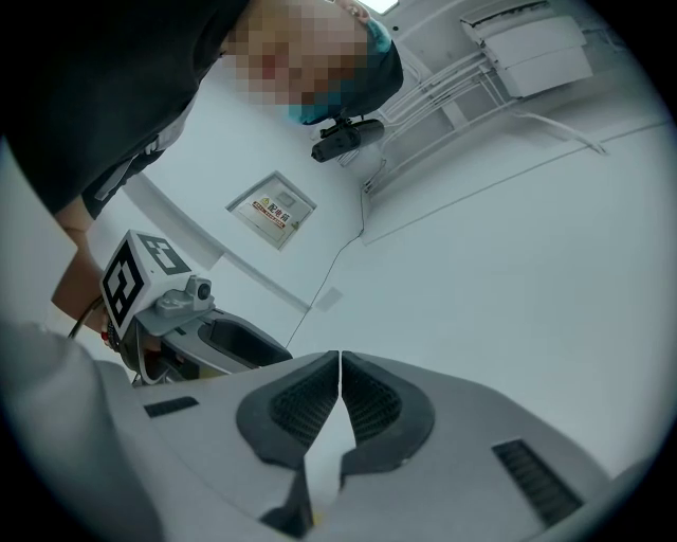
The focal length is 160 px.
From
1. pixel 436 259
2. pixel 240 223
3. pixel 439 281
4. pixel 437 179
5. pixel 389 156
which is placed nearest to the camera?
pixel 439 281

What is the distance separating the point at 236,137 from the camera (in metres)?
0.97

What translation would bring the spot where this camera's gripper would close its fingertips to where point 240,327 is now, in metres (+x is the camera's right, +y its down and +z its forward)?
(-0.104, 0.012, 0.050)

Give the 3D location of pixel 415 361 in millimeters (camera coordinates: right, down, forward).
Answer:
(251, 303, 458)

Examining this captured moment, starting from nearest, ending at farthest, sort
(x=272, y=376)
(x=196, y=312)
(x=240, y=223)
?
(x=272, y=376)
(x=196, y=312)
(x=240, y=223)

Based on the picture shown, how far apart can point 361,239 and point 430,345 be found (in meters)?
1.05

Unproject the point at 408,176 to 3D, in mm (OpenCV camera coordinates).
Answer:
(720, -972, 1439)

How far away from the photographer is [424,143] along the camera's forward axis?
1.26m

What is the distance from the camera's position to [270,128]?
1201 millimetres

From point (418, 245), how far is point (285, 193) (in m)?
1.07

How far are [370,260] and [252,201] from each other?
94.9 cm

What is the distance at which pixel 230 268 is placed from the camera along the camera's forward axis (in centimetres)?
85.0

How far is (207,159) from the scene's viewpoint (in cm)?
81.6

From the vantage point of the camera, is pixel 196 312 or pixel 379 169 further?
pixel 379 169

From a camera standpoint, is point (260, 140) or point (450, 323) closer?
point (450, 323)

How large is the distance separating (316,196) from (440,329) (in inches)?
52.71

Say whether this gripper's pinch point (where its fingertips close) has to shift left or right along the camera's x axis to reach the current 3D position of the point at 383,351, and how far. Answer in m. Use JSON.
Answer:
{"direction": "right", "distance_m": 0.180}

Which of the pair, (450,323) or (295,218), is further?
(295,218)

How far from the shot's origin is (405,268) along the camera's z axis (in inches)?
30.73

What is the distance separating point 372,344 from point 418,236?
2.071 feet

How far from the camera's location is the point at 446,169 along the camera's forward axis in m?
0.99

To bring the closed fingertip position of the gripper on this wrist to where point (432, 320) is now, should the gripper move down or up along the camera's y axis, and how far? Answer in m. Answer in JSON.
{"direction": "down", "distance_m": 0.126}

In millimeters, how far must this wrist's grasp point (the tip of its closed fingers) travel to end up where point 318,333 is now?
982

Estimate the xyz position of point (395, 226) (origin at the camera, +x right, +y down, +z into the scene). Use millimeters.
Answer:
(412, -326, 1122)

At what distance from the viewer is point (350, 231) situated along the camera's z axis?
1.47 m

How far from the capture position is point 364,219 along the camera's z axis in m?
1.65

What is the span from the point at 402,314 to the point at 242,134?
5.902 feet
